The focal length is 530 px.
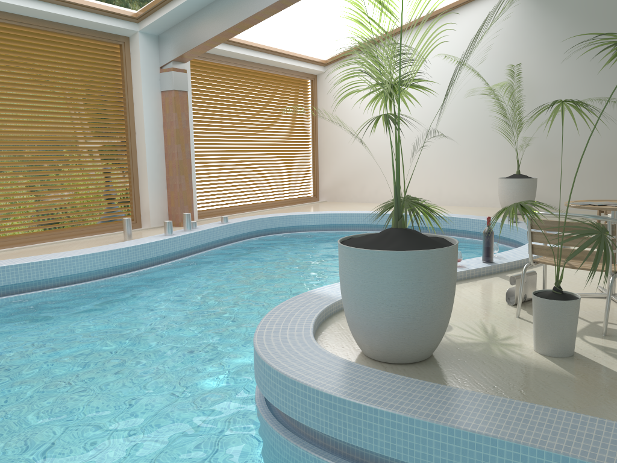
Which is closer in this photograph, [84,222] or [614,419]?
[614,419]

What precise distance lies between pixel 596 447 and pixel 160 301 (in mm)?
4133

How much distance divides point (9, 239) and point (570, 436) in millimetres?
7049

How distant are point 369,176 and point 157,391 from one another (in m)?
9.61

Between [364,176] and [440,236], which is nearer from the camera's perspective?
[440,236]

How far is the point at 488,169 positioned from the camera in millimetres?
10761

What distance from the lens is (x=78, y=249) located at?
6.28 m

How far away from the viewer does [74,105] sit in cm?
794

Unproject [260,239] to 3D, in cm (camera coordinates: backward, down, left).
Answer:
(-896, 14, 80)

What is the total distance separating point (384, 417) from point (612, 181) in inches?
359

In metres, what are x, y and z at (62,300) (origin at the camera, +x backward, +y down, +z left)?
(-5.33, 0.69, 2.45)

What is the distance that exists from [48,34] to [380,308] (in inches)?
278

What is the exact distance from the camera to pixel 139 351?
12.7ft

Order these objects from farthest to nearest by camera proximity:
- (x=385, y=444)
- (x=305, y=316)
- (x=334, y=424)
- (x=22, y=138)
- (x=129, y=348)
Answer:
(x=22, y=138)
(x=129, y=348)
(x=305, y=316)
(x=334, y=424)
(x=385, y=444)

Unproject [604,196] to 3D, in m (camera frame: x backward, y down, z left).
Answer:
(-9.67, -0.64, -5.36)

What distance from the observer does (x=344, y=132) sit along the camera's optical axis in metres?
12.5

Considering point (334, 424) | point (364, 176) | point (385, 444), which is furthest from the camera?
point (364, 176)

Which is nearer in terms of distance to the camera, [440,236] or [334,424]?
[334,424]

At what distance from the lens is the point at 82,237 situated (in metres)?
7.87

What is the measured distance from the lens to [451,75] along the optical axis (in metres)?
10.9

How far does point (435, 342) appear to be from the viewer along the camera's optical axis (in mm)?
2854

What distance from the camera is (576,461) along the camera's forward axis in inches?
72.3

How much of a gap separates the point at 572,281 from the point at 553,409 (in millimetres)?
2775
